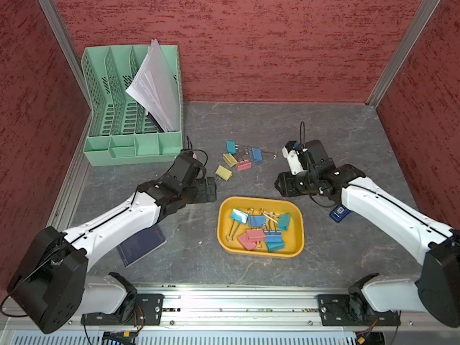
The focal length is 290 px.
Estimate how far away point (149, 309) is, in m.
0.75
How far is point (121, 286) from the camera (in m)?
0.65
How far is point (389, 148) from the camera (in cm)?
110.2
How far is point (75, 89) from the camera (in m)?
1.14
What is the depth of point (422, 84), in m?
0.97
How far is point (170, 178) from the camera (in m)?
0.67
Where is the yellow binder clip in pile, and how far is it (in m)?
(228, 158), 1.040 m
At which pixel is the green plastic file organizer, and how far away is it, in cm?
(133, 91), 89.8 cm
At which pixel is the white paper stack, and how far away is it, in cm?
(156, 87), 96.1 cm
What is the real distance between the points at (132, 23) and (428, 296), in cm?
102.9
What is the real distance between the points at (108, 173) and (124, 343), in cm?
50.3
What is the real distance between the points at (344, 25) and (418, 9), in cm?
22.7
